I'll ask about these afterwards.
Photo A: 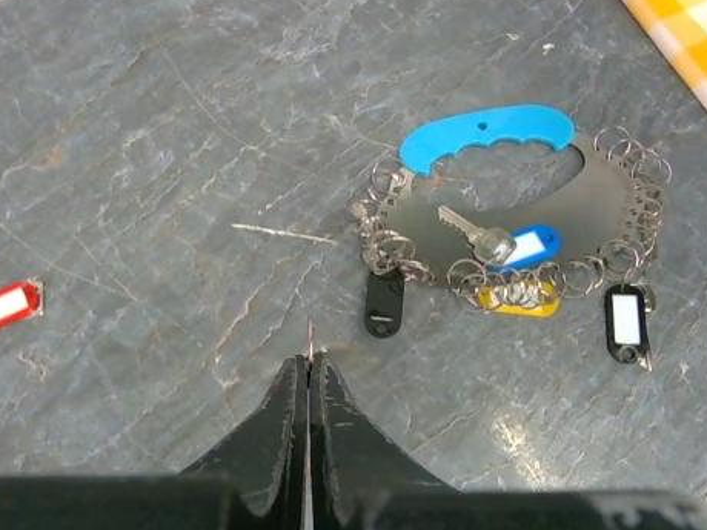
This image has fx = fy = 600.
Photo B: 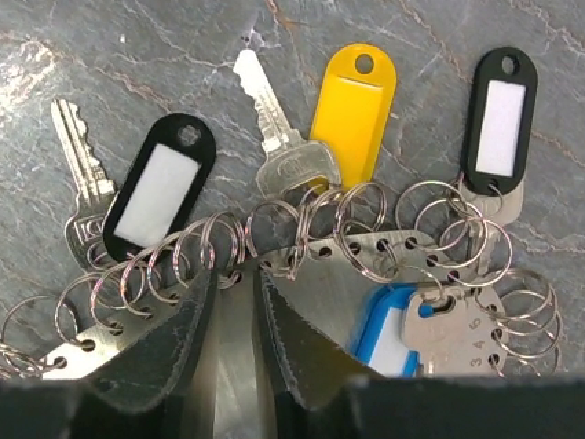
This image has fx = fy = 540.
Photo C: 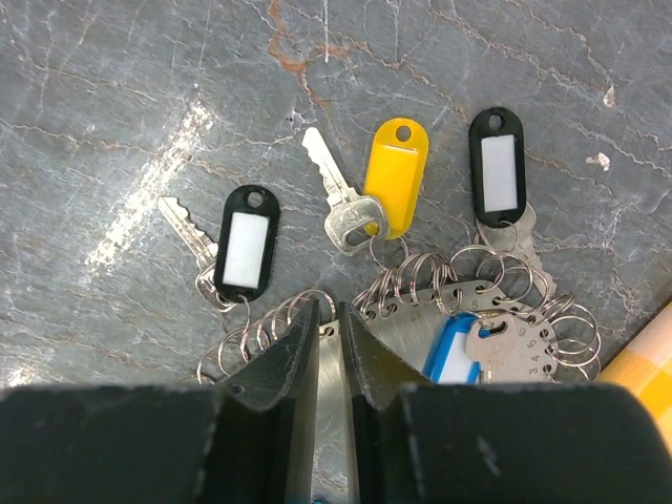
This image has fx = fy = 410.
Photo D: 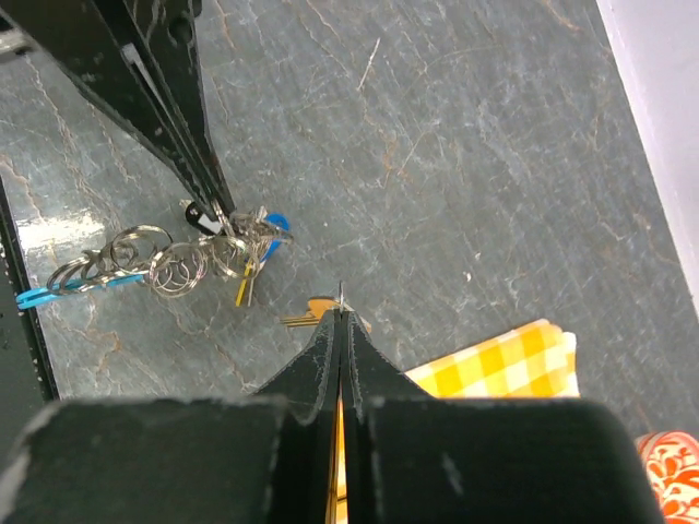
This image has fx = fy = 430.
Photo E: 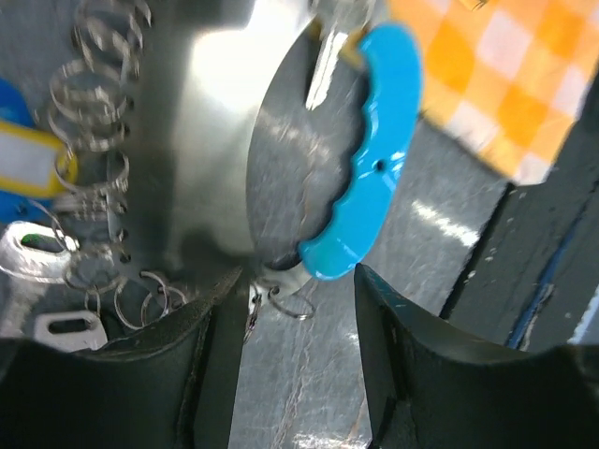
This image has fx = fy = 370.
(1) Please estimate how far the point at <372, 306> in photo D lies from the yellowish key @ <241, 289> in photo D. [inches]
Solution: 4.6 inches
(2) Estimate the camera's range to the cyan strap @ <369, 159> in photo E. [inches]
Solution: 6.6 inches
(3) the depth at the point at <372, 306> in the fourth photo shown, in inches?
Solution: 14.8 inches
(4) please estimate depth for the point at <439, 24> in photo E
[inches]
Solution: 6.5 inches
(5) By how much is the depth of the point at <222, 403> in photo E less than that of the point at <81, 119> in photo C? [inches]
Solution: 2.0 inches
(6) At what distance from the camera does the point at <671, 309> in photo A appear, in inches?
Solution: 14.6 inches
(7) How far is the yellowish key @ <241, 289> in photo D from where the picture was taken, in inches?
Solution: 12.8 inches
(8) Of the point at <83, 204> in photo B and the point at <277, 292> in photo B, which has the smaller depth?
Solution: The point at <277, 292> in photo B
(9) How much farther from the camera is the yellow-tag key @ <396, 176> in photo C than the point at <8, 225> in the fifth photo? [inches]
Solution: 1.4 inches
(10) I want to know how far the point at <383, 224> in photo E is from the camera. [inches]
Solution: 7.3 inches
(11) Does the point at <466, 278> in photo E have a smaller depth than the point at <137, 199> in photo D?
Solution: Yes
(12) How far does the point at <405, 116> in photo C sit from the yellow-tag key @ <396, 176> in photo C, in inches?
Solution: 1.0 inches
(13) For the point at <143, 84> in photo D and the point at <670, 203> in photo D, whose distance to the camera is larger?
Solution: The point at <670, 203> in photo D
